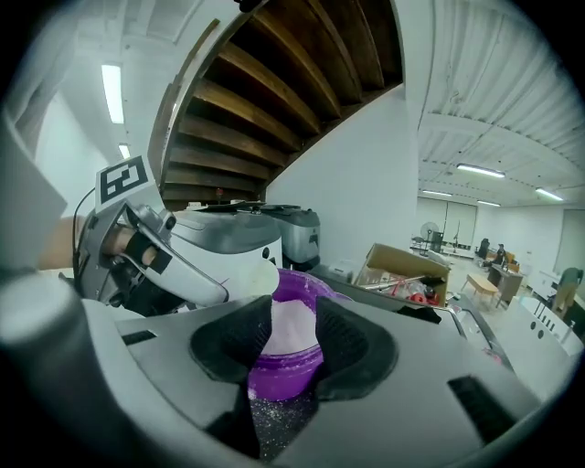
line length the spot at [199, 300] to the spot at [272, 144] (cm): 157.8
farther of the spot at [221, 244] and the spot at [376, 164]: spot at [376, 164]
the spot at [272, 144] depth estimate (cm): 133.7
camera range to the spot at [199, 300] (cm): 10.2
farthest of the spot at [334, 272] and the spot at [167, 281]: spot at [334, 272]
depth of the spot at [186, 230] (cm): 41.4
